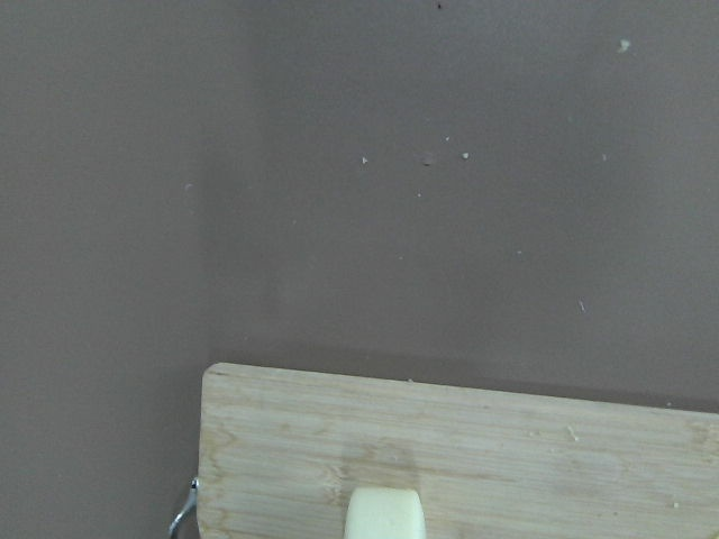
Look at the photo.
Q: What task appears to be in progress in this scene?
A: Possibly food preparation
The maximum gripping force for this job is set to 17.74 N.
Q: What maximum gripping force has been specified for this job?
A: The maximum gripping force is specified as 17.74 N.
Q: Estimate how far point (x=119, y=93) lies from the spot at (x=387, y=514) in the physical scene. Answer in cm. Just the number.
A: 25.4
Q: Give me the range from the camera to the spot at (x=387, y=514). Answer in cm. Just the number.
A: 23.5
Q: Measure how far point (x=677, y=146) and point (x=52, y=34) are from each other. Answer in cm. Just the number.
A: 32.9
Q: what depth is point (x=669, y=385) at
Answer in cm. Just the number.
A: 25.8
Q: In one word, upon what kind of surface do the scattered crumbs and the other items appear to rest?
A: Tabletop
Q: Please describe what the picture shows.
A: The picture shows a plain greyish-brown surface scattered with small pale crumbs, with a light wooden board along the lower edge and a pale, rounded block-like object at the bottom.
